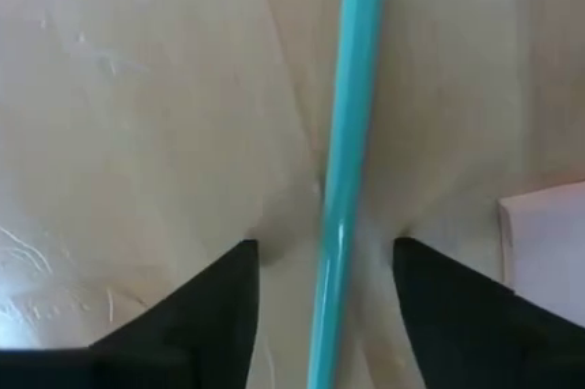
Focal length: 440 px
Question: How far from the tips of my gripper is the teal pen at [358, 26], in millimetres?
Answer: 56

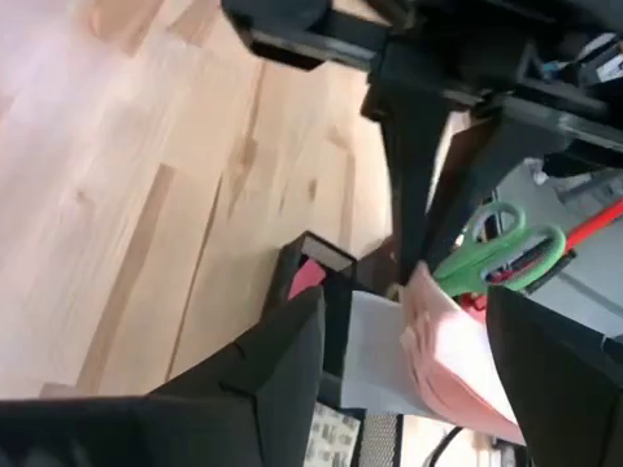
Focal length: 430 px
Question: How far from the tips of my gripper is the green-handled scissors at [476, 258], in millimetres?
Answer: 210

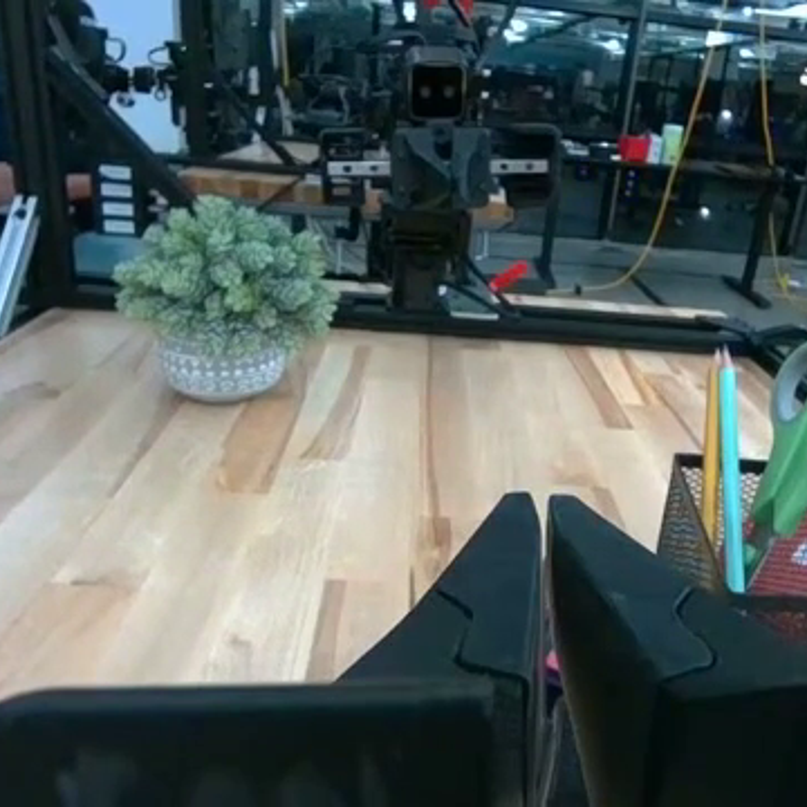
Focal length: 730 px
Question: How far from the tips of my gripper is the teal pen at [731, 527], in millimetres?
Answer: 208

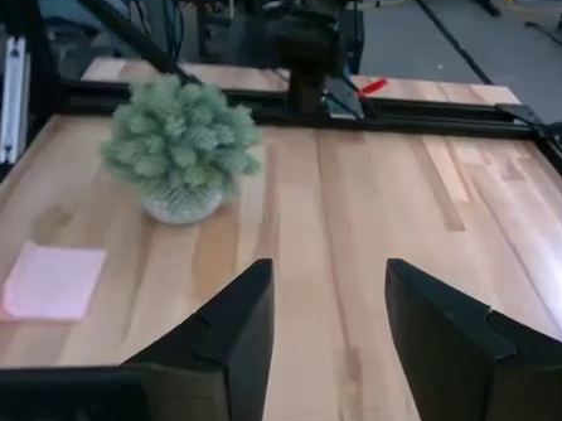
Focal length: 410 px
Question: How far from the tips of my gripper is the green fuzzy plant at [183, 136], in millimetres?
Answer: 292

